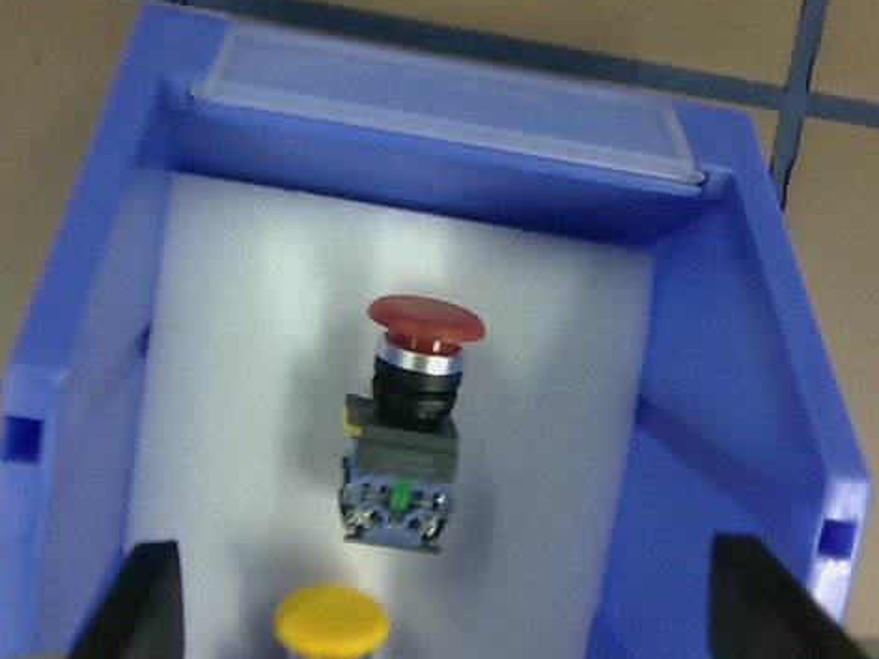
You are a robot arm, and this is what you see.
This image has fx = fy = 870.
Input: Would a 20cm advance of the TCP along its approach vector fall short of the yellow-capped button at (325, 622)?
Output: Nope.
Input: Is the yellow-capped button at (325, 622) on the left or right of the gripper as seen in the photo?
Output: left
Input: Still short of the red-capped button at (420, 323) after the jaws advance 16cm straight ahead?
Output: Nope.
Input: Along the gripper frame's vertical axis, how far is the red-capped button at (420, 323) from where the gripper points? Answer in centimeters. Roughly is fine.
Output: up: 2
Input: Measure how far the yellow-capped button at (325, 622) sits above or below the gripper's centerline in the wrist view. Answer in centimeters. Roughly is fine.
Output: down: 8
